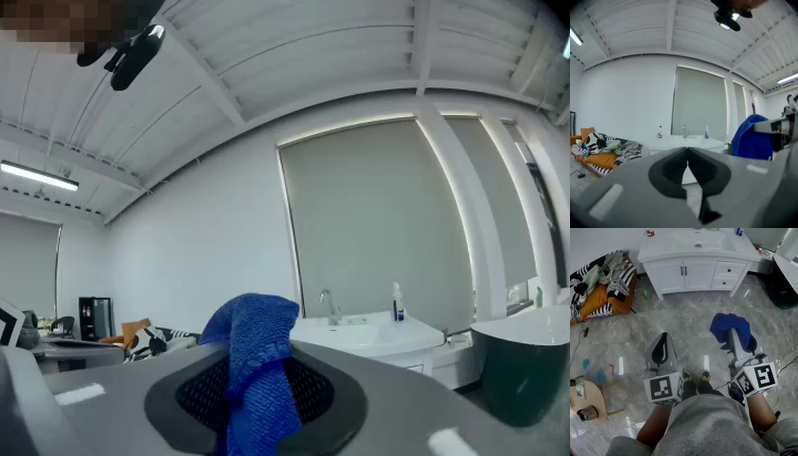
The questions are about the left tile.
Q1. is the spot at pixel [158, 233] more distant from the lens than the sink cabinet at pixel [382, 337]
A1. Yes

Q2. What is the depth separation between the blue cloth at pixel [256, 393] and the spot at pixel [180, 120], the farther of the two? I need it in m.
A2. 1.45 meters

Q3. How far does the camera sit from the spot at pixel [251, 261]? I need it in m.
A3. 1.39 meters

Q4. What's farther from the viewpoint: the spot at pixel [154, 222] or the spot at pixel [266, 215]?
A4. The spot at pixel [154, 222]

